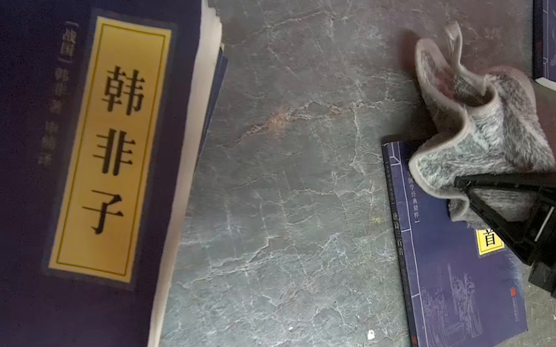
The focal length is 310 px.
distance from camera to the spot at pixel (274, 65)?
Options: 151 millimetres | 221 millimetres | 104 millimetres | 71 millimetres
221 millimetres
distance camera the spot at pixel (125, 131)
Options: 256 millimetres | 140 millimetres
140 millimetres
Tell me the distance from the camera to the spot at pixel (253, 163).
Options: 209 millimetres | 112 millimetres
209 millimetres
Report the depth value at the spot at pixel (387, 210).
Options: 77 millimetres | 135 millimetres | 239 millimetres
239 millimetres
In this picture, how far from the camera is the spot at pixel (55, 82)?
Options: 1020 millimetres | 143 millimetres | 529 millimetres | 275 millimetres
143 millimetres
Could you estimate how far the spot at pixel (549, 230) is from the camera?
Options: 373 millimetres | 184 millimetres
184 millimetres
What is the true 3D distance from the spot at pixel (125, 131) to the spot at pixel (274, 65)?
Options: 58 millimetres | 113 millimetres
113 millimetres
